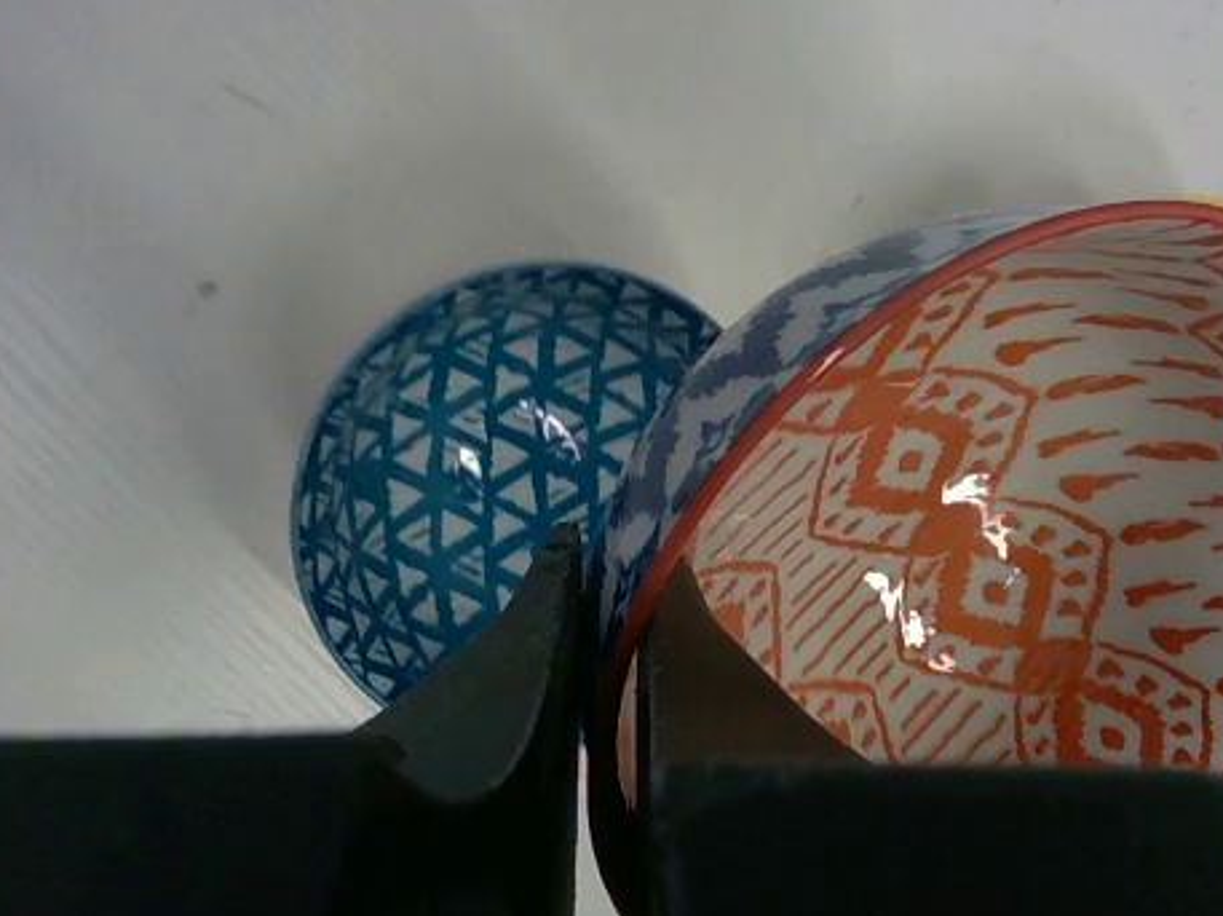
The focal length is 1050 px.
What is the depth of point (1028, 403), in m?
0.163
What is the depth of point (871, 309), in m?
0.107
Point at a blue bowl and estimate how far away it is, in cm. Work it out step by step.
Pixel: (483, 424)
Endpoints: (300, 585), (667, 289)
Apparent span = √((667 - 300)² + (585 - 289)²) = 471 px
Real span ≈ 10.5 cm
Depth = focal length × real span / apparent span = 1050 × 10.5 / 471 = 23.4 cm
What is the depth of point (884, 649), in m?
0.173
